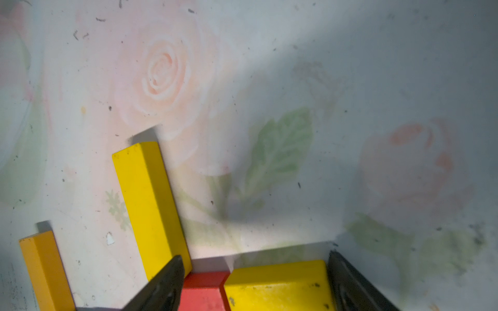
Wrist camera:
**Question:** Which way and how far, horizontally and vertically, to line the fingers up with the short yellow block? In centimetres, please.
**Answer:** Right 1.3 centimetres, then down 0.8 centimetres.

